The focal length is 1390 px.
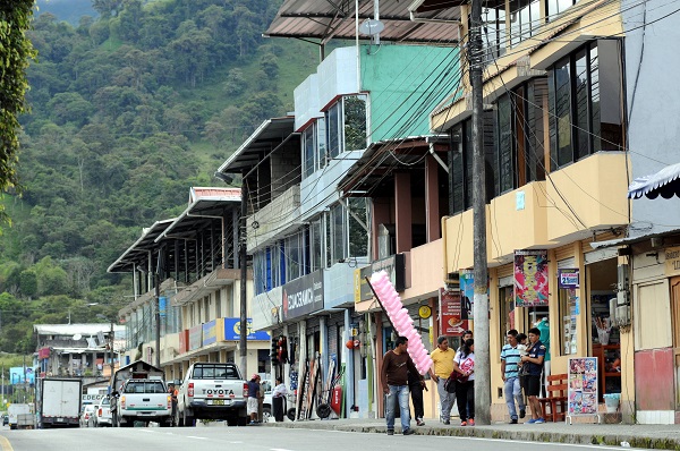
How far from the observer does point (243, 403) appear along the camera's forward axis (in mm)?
42000

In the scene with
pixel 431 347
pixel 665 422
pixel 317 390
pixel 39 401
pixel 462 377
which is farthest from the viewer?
pixel 39 401

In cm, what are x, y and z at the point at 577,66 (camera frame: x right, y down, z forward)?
(444, -298, 2591)

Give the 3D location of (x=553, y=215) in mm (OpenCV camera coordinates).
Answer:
(4147, -187, 26906)

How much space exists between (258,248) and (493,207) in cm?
2776

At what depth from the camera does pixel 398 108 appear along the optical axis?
1646 inches

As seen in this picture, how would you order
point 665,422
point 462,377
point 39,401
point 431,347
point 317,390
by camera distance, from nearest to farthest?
point 665,422, point 462,377, point 431,347, point 317,390, point 39,401

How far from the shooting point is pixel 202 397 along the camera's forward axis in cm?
4203

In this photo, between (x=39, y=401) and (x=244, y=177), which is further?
(x=39, y=401)

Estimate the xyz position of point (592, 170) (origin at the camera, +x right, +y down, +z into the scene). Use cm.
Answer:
(454, -99, 2498)

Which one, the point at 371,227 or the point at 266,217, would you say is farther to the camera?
the point at 266,217

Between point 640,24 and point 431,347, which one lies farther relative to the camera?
point 431,347

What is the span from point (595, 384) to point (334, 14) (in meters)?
23.3

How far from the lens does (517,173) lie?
2912 centimetres

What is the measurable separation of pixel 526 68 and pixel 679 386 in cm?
773

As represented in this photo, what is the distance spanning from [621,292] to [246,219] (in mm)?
33188

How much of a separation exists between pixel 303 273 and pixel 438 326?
14.6 metres

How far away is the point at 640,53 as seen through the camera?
81.5 ft

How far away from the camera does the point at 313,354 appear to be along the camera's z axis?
5050 centimetres

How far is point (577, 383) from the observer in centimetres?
2467

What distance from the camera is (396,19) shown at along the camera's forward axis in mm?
44719

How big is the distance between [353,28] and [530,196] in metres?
19.7

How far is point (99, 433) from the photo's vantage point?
3083 centimetres
